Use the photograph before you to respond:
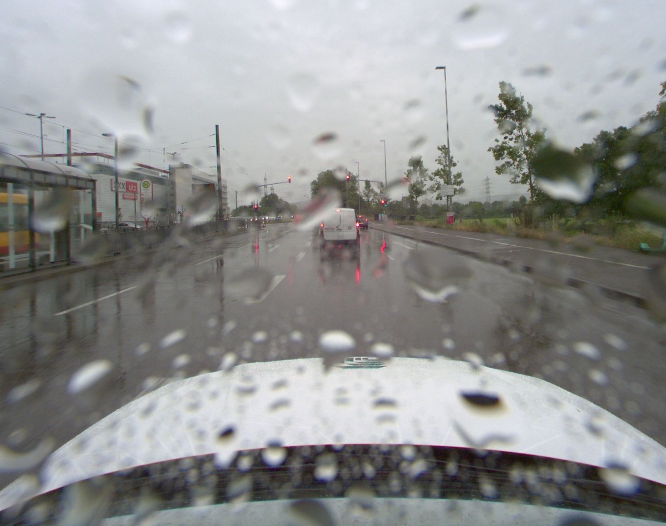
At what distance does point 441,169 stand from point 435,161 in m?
0.90

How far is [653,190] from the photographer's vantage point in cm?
3694

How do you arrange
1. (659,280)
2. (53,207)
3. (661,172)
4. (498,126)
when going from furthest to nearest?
1. (661,172)
2. (498,126)
3. (53,207)
4. (659,280)

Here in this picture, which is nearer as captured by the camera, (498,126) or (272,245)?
(498,126)

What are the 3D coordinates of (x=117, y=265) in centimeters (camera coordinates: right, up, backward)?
(-678, -2, -1244)

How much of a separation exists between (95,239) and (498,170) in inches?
706

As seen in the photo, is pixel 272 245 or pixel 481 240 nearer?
pixel 481 240

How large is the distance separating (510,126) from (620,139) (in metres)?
39.0

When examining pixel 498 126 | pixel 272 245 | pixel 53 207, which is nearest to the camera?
pixel 53 207

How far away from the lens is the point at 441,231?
24.8 metres

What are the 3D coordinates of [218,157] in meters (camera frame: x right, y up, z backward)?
(-9.18, 8.46, -30.17)

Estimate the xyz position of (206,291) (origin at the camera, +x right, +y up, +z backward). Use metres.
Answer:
(-2.55, -0.52, -7.95)

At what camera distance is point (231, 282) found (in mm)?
8828

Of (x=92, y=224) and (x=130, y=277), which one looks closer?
(x=92, y=224)

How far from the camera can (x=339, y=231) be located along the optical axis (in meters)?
15.8

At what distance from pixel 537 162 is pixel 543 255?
8842 mm

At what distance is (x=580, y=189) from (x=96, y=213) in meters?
54.7

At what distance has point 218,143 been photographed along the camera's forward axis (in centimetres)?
3006

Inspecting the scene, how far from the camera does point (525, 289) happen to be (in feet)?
24.1

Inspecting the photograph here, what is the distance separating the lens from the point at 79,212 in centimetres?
1233

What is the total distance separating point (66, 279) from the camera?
32.9 ft

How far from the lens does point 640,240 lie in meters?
10.6

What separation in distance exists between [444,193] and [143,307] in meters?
20.8
